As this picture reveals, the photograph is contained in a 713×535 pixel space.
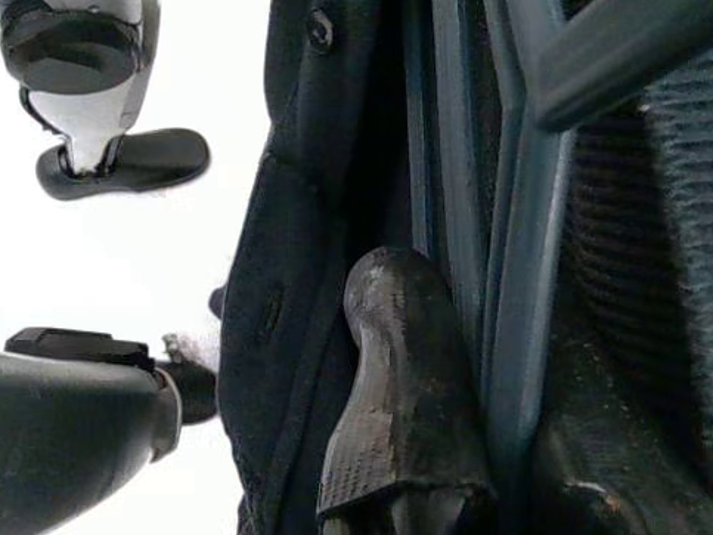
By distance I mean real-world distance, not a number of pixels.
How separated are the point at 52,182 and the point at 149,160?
0.102m

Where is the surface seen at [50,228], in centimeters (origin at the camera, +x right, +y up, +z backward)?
(-32.6, 4.2, -63.1)

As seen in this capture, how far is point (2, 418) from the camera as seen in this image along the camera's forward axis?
19.2 centimetres

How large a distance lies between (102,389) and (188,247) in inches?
15.78

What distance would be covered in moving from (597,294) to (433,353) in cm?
2.0

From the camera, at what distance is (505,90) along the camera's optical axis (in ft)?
0.199

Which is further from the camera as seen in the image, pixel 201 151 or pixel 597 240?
pixel 201 151

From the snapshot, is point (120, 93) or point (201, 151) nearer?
point (120, 93)

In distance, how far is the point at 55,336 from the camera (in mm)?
314

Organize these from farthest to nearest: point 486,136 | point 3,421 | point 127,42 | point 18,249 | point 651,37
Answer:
point 18,249
point 127,42
point 3,421
point 486,136
point 651,37

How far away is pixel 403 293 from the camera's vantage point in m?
0.078

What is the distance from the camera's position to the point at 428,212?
4.08 inches

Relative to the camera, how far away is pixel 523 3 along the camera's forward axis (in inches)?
2.43

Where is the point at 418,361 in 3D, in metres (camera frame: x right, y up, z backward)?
(0.007, -0.010, -0.066)

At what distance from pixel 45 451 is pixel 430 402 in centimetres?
19.8

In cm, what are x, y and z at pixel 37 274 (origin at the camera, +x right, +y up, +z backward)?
(-33.5, -0.7, -62.1)

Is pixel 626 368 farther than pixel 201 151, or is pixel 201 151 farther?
pixel 201 151

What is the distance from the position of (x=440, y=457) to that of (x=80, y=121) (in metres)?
0.437

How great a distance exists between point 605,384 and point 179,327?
0.614 metres

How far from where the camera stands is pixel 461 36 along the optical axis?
0.276 feet

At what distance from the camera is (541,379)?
0.057 metres

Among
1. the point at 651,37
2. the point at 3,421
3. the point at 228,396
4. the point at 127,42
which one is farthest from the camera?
the point at 127,42

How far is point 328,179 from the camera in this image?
13.3cm
